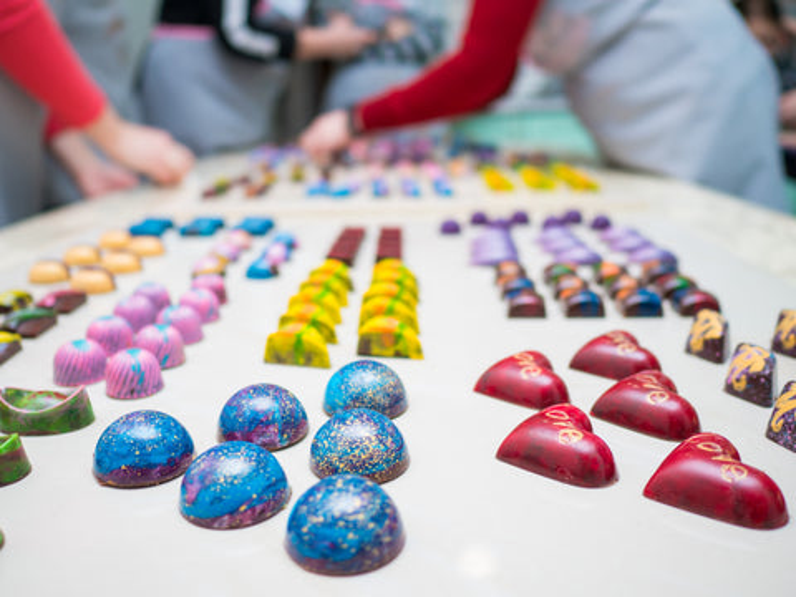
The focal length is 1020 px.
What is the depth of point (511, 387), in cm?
36.8
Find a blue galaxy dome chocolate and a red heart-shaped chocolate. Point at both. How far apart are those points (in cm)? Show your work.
Blue galaxy dome chocolate: pixel (344, 528), depth: about 27.8 cm
Red heart-shaped chocolate: pixel (717, 485), depth: about 29.6 cm
Offset across the image: about 10.8 cm
Depth offset = 29.6 - 27.8 = 1.8 cm
Total distance = sqrt(offset across the image^2 + depth offset^2) = sqrt(10.8^2 + 1.8^2) = 10.9 cm
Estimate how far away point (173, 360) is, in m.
0.405
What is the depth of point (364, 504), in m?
0.283
